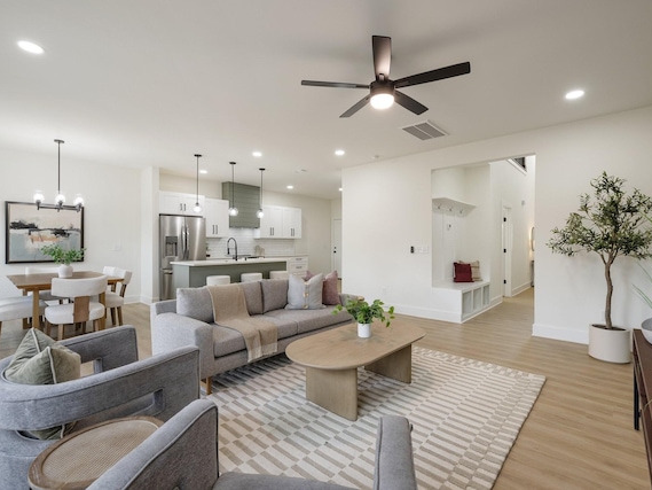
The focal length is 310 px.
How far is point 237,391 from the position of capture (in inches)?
108

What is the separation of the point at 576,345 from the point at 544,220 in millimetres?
1633

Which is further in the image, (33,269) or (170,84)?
(33,269)

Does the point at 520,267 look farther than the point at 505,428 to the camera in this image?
Yes

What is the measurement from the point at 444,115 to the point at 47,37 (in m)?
3.81

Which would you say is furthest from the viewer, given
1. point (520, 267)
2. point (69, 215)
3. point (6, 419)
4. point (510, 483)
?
point (520, 267)

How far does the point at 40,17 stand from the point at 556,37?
370 cm

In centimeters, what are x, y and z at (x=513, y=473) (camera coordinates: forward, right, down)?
(179, 108, 131)

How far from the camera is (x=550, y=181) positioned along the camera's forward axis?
4.17 metres

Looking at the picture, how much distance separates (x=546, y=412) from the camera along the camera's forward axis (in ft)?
7.91

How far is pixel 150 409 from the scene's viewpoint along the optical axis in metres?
1.66

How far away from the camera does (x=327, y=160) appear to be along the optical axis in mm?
5890

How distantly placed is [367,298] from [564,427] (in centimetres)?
408

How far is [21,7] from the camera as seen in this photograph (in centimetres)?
208

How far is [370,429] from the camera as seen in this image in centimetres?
220

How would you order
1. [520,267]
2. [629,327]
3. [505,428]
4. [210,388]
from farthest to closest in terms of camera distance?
1. [520,267]
2. [629,327]
3. [210,388]
4. [505,428]

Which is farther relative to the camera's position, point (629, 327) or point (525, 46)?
point (629, 327)

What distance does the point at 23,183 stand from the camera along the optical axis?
5.37 metres

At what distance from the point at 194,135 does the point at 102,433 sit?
4120mm

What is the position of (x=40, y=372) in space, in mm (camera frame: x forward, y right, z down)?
(1380, -1245, 555)

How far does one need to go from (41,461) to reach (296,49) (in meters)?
2.85

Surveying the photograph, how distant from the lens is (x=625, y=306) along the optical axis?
3690 millimetres

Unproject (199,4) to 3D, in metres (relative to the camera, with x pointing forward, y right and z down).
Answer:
(2.05, -0.82, -1.57)
